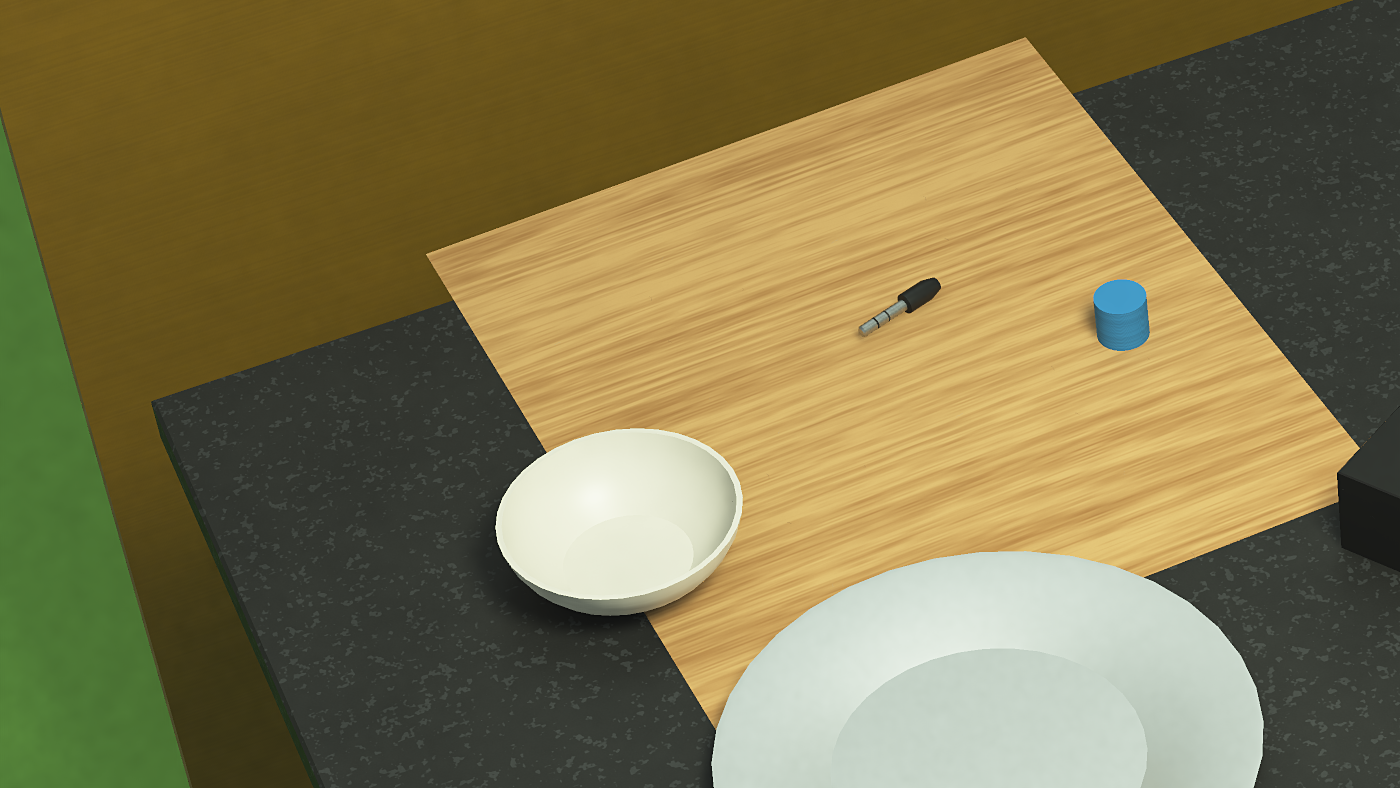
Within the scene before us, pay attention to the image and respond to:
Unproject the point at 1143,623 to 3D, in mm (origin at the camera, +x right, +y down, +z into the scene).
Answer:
(211, 109, 2375)

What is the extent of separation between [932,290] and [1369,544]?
0.302m

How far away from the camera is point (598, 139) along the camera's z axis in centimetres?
300.9

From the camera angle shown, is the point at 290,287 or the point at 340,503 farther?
the point at 290,287

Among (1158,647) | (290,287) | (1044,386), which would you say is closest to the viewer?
(1158,647)

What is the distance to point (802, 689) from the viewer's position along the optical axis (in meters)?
2.373

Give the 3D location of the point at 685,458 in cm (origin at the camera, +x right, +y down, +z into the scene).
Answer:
(-0.7, 3.2, 248.3)

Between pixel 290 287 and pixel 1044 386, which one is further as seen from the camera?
pixel 290 287

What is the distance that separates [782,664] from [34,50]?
69.1 cm

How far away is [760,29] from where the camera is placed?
3.001 metres

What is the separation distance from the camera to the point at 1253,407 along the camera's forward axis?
2.497 m

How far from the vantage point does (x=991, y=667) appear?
2378mm

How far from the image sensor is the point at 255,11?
9.401ft

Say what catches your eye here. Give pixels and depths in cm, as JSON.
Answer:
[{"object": "plug", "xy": [903, 304], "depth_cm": 257.9}]

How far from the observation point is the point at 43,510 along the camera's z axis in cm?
355.8

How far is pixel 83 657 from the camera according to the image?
11.278ft

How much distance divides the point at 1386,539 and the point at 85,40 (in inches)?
33.76

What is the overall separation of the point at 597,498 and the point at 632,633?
0.090 meters
